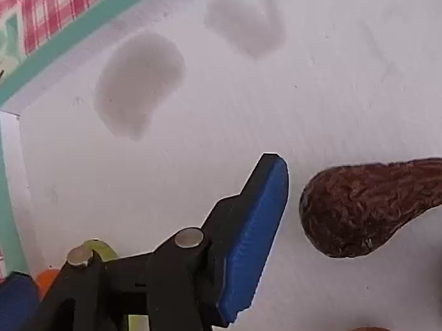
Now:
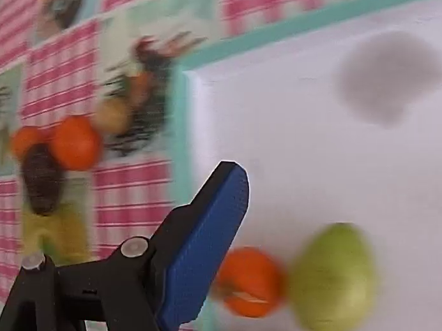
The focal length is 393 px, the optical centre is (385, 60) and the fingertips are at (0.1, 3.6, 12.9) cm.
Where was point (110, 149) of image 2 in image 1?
out of view
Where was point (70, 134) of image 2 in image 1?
out of view
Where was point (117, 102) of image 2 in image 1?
out of view
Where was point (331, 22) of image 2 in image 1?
[82, 37]
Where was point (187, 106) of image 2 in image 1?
out of view
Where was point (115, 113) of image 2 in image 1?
out of view
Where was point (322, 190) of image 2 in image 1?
[96, 209]
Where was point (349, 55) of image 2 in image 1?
[108, 67]
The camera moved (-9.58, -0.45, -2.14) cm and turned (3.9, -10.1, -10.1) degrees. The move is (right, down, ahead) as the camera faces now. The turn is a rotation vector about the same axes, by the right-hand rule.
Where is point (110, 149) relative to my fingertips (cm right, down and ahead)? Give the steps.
Same point in image 1: out of view, so can't triangulate
Depth by eye ≈ 21.7 cm
Right of the camera ≈ -19.0 cm
Down from the camera ≈ 6.1 cm
From the fingertips = (right, down, depth) - fingertips = (-19.0, 6.1, 21.7) - (0.1, 3.6, 12.9) = (-19.1, 2.5, 8.8) cm
Between the fingers? no
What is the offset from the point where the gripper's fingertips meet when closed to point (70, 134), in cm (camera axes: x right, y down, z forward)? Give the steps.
Same point in image 1: out of view, so can't triangulate
Depth by eye ≈ 19.4 cm
Right of the camera ≈ -20.8 cm
Down from the camera ≈ 4.9 cm
From the fingertips = (right, down, depth) - fingertips = (-20.8, 4.9, 19.4) - (0.1, 3.6, 12.9) = (-20.9, 1.3, 6.5) cm
Between the fingers? no
